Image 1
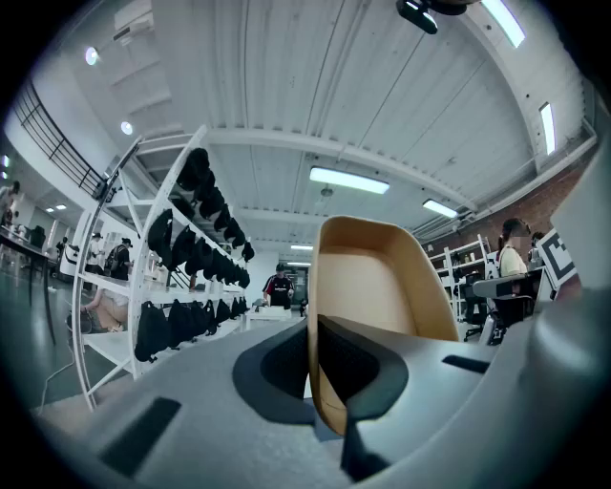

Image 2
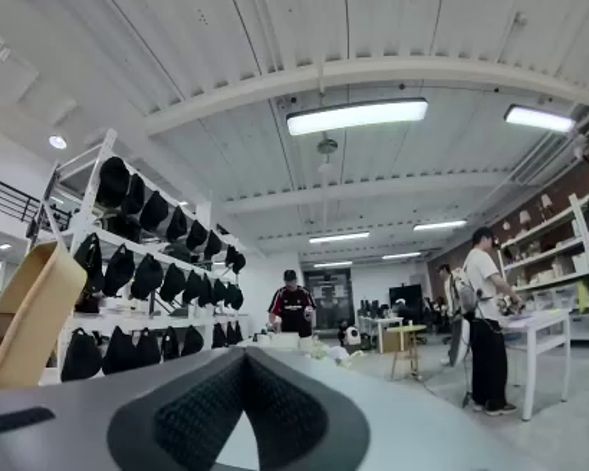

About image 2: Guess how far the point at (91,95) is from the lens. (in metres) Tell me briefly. 1.05m, roughly.
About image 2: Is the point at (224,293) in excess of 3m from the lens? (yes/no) no
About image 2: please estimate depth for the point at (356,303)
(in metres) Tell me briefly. Its depth is about 5.53m.
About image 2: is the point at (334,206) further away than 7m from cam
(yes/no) no
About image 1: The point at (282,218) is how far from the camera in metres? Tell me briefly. Roughly 3.23m from the viewpoint.
